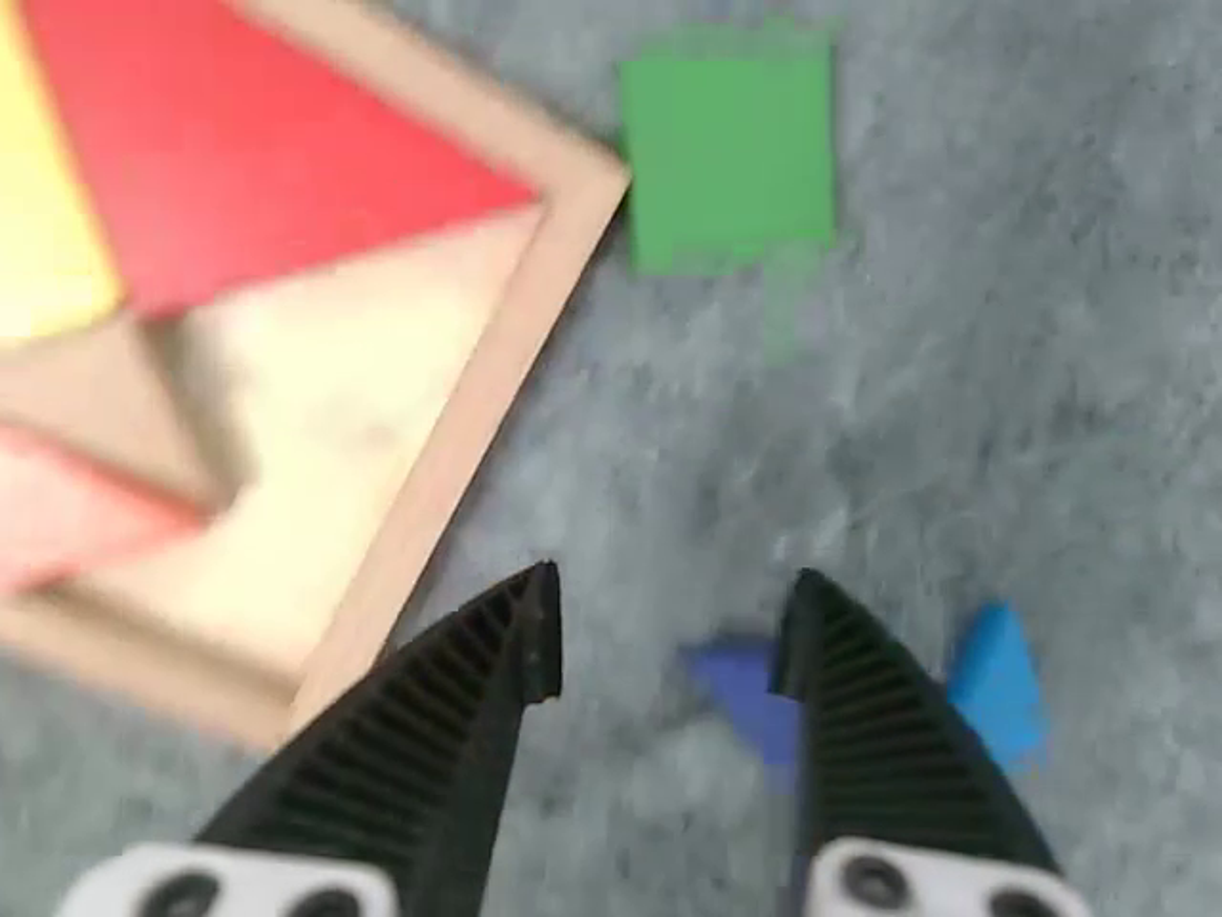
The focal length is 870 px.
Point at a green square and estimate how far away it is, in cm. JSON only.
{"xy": [732, 151], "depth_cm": 15.1}
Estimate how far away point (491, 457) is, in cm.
16.7
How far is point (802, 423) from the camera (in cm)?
17.3
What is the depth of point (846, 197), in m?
0.17
